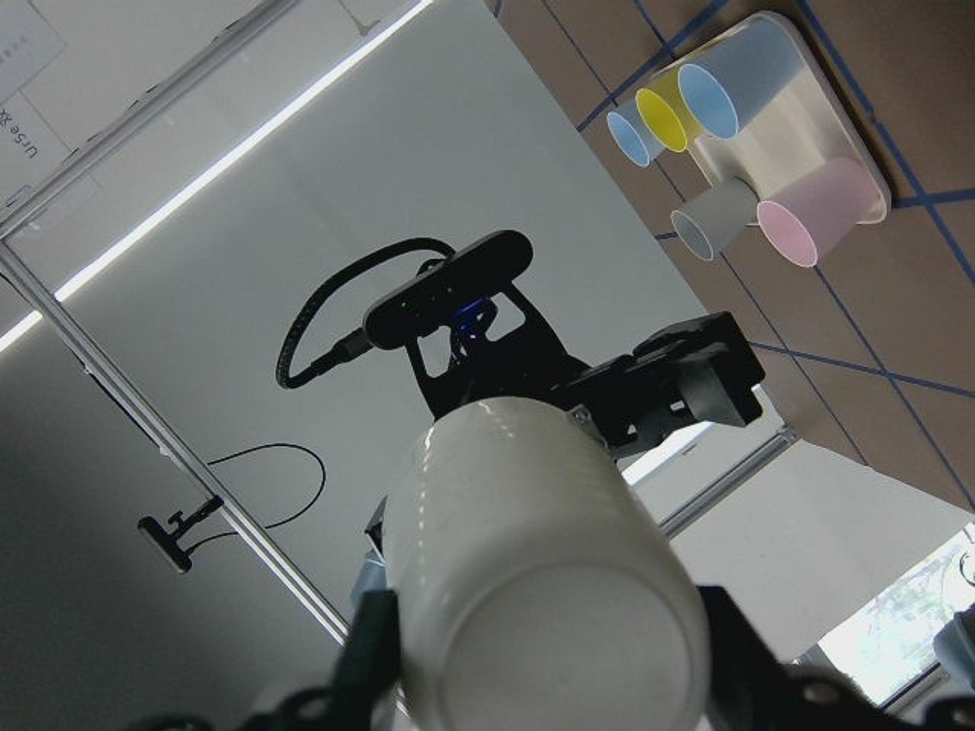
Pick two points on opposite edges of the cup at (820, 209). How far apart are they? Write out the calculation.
True span: about 6.6 cm
Opposite edges: (798, 178), (841, 238)
Span in the image = sqrt((841 - 798)^2 + (238 - 178)^2) = 74 px
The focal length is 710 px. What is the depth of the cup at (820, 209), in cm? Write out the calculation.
Distance from the camera = focal length * true span / span in the image = 710 * 6.6 / 74 = 63.3 cm
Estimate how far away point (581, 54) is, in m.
0.98
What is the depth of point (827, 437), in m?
1.17
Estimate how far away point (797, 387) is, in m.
1.14
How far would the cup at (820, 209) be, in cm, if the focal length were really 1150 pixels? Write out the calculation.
Distance from the camera = focal length * true span / span in the image = 1150 * 6.6 / 74 = 102.6 cm
